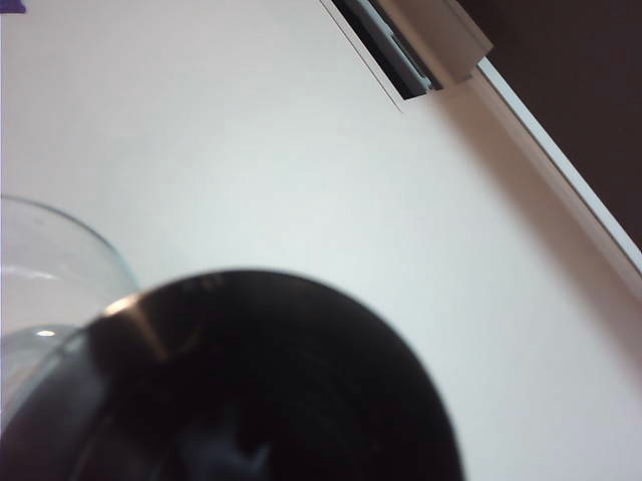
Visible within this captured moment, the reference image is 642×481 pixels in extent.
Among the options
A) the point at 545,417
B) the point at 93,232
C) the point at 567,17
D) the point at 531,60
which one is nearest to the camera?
the point at 93,232

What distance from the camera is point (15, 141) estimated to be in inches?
12.01

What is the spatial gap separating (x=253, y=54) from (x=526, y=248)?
1.035 ft

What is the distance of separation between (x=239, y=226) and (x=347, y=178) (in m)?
0.111

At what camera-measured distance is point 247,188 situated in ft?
1.165

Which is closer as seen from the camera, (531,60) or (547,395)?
(547,395)

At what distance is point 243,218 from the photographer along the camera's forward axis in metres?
0.342

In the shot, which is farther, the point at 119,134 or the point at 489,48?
the point at 489,48

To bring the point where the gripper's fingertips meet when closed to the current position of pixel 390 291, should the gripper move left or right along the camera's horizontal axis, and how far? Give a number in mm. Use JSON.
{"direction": "right", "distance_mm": 60}

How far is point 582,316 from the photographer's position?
428 millimetres

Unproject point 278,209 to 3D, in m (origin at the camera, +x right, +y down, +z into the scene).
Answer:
(-0.038, -0.023, 0.357)

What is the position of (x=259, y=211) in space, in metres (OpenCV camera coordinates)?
(-0.052, -0.021, 0.350)

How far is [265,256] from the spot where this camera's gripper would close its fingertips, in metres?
0.243

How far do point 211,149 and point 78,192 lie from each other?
10.0 centimetres

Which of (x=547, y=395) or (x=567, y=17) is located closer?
(x=547, y=395)

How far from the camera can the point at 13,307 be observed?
0.262 metres

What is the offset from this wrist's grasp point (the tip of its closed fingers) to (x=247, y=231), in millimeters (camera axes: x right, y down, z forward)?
(-50, -42, 243)

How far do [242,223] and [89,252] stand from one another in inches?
4.02

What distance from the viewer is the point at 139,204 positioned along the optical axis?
1.041 ft

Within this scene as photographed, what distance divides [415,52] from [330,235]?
27.4cm

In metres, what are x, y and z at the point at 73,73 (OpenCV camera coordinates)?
(-0.190, -0.125, 0.344)

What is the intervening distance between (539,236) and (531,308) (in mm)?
83

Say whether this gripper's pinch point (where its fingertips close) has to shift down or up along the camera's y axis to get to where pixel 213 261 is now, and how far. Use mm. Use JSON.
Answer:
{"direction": "up", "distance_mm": 22}

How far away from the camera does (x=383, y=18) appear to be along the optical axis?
520 mm

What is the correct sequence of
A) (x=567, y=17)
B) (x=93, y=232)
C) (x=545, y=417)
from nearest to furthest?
1. (x=93, y=232)
2. (x=545, y=417)
3. (x=567, y=17)

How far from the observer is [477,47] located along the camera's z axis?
19.05 inches

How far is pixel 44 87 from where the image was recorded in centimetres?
33.1
